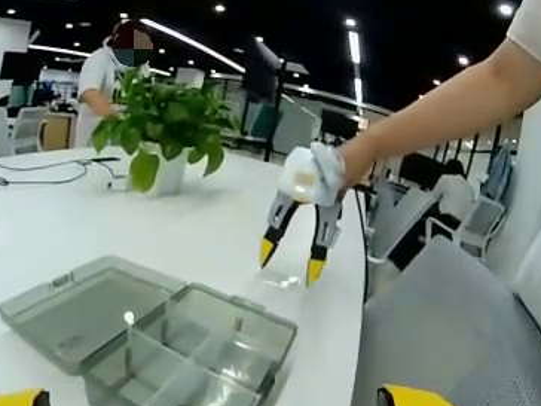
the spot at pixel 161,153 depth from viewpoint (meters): 0.677
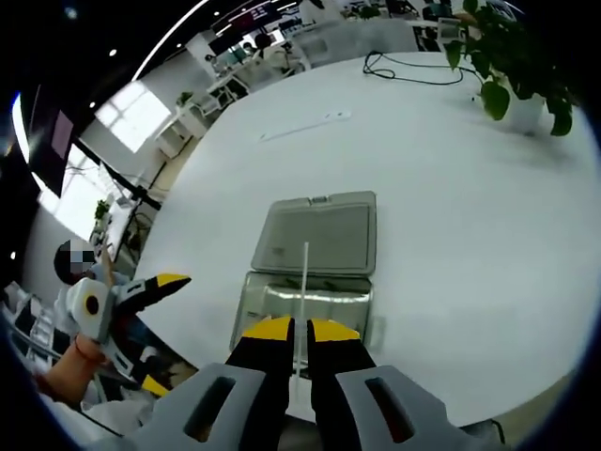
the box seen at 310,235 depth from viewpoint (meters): 0.271
